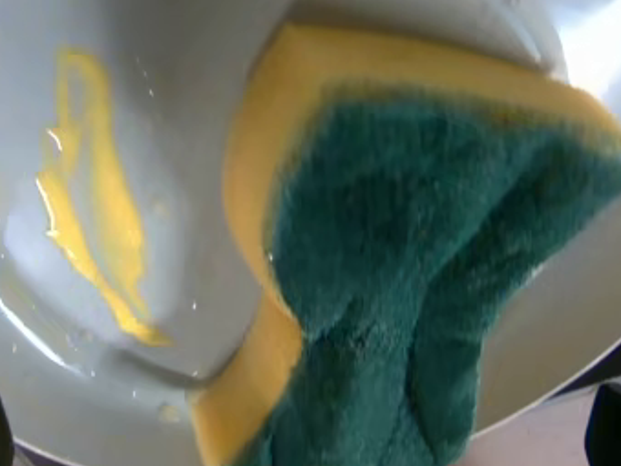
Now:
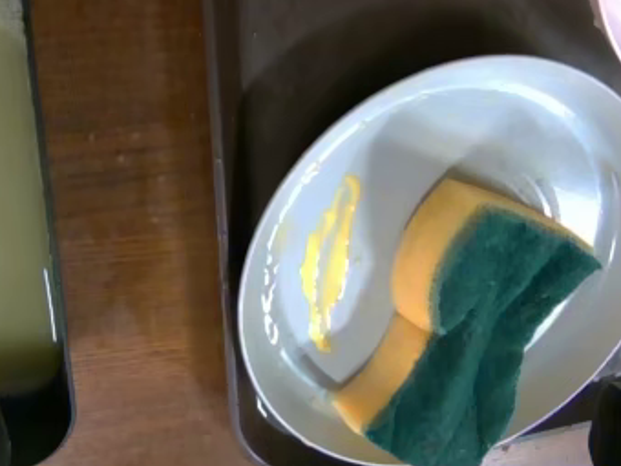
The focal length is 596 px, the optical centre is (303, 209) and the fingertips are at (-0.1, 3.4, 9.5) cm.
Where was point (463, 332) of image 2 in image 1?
[347, 337]
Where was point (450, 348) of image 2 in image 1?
[334, 358]
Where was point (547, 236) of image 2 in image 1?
[502, 136]
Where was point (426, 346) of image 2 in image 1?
[302, 348]
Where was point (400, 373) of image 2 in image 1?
[274, 386]
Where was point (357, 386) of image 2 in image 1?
[223, 390]
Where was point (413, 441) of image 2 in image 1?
out of view
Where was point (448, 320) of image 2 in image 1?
[309, 324]
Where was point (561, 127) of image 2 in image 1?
out of view
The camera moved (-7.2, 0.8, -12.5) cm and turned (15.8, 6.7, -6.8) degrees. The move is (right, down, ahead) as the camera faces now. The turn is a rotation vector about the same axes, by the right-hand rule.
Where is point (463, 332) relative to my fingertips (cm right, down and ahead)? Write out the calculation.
Same point in image 1: (347, 337)
Lens distortion: small
Corrected for the turn = (347, 337) rotated by (-15.8, -6.7, 6.8) degrees = (250, 525)
Disparity in x = 250 - 463 = -213 px
Pixels from centre = 250 - 303 = -53 px
Depth = (focal length * move right - pixels from centre * move ahead) / disparity = (596 * (-7.2) - (-53) * (-12.5)) / (-213) = (-4291.2 - 662.5) / (-213) = -4953.7 / (-213) = 23.3 cm
Right of the camera = (x - centre x) * depth / focal length = (463 - 303) * 23.3 / 596 = 6.3 cm
Down from the camera = (y - centre y) * depth / focal length = (332 - 209) * 23.3 / 596 = 4.8 cm
Offset = (right, down, depth) - fingertips = (6.3, 4.8, 23.3) - (-0.1, 3.4, 9.5) = (6.4, 1.4, 13.8) cm
Would closing now pinch that exact spot? no
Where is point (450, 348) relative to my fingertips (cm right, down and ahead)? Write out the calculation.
Same point in image 1: (334, 358)
Lens distortion: small
Corrected for the turn = (334, 358) rotated by (-15.8, -6.7, 6.8) degrees = (233, 550)
Disparity in x = 233 - 450 = -217 px
Pixels from centre = 233 - 303 = -70 px
Depth = (focal length * move right - pixels from centre * move ahead) / disparity = (596 * (-7.2) - (-70) * (-12.5)) / (-217) = (-4291.2 - 875) / (-217) = -5166.2 / (-217) = 23.8 cm
Right of the camera = (x - centre x) * depth / focal length = (450 - 303) * 23.8 / 596 = 5.9 cm
Down from the camera = (y - centre y) * depth / focal length = (348 - 209) * 23.8 / 596 = 5.6 cm
Offset = (right, down, depth) - fingertips = (5.9, 5.6, 23.8) - (-0.1, 3.4, 9.5) = (6.0, 2.2, 14.3) cm
Would closing now pinch that exact spot? no
